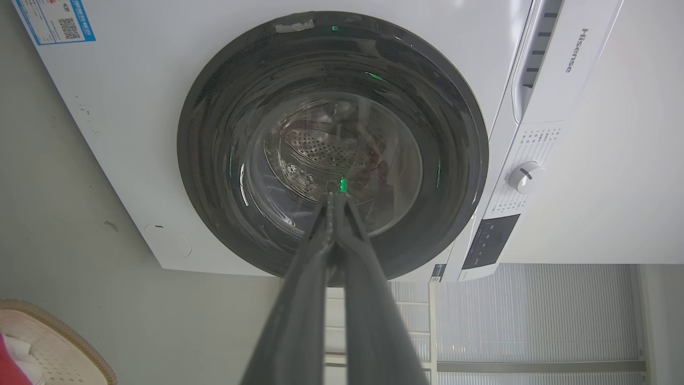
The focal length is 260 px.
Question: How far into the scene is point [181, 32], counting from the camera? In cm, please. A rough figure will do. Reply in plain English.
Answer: Point [181, 32] has a depth from the camera of 36 cm.

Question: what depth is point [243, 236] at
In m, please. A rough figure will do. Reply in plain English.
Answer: Point [243, 236] sits 0.51 m from the camera.

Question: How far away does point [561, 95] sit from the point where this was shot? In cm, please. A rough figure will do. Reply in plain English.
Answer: In camera coordinates, point [561, 95] has a depth of 39 cm.

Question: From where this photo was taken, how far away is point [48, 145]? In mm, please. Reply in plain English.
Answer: The distance from the camera to point [48, 145] is 432 mm.

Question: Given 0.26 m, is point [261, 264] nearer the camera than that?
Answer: no

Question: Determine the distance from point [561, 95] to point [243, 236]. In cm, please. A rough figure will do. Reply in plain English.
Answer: Taking depth into account, point [561, 95] and point [243, 236] are 59 cm apart.

